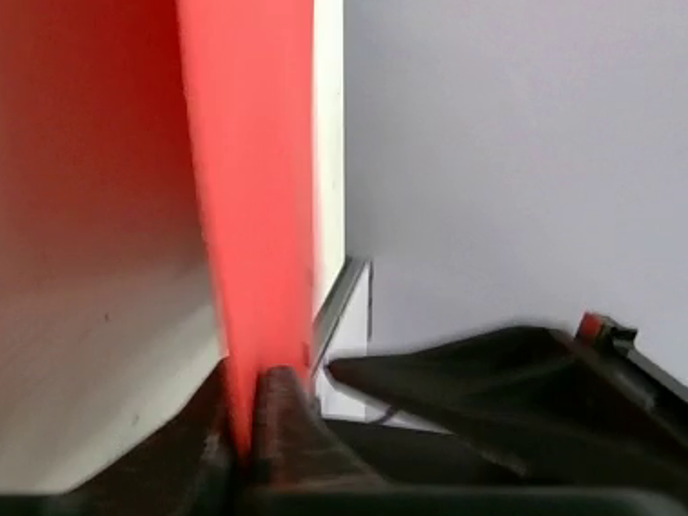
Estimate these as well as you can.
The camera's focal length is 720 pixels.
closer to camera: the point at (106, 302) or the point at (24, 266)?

point at (24, 266)

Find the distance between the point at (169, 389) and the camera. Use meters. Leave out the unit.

0.283

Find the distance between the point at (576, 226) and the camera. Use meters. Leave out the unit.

0.624

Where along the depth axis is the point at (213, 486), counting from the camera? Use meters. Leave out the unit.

0.084

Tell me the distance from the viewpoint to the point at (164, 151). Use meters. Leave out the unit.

0.261

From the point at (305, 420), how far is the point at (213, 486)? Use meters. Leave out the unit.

0.024

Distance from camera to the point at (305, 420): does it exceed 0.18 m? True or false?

False.

